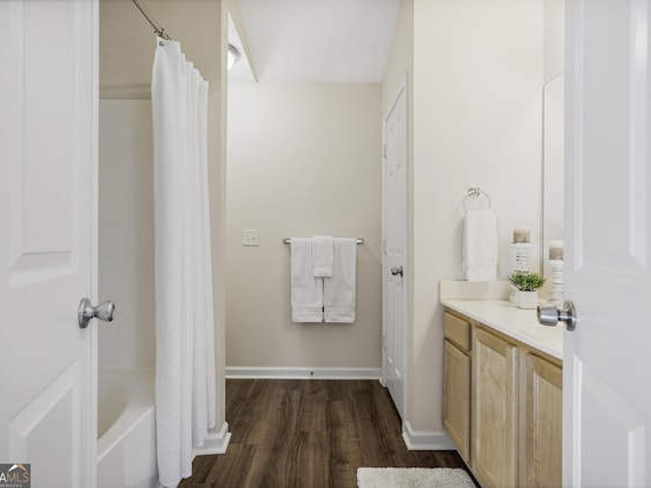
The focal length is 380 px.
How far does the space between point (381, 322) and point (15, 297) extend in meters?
2.70

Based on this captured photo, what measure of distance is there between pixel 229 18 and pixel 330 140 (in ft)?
3.80

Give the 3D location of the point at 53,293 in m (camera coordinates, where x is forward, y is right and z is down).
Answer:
(0.68, -0.49, 0.09)

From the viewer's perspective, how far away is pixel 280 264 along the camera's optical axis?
10.1 feet

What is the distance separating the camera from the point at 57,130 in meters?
0.70

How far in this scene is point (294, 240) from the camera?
2.99 meters

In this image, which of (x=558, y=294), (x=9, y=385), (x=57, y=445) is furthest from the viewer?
(x=558, y=294)

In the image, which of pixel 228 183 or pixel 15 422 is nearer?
pixel 15 422

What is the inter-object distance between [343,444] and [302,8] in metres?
2.58

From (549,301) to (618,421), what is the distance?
4.16 feet

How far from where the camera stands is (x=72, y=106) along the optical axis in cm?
75

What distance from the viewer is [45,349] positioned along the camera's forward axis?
65cm

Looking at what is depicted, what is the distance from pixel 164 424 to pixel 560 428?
1.31 meters

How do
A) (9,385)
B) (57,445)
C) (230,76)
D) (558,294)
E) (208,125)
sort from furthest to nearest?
(230,76)
(208,125)
(558,294)
(57,445)
(9,385)

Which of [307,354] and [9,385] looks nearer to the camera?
[9,385]

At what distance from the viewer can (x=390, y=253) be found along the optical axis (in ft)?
8.71

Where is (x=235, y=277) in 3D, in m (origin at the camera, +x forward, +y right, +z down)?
(3.06, -0.72, 0.26)

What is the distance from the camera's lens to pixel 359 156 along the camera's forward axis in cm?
306

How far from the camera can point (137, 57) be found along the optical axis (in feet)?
6.40

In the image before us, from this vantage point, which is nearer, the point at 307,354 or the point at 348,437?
the point at 348,437

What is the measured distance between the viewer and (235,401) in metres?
2.60

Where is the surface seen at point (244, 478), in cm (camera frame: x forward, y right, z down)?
(172, -37, 105)

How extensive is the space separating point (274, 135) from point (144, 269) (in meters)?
1.56
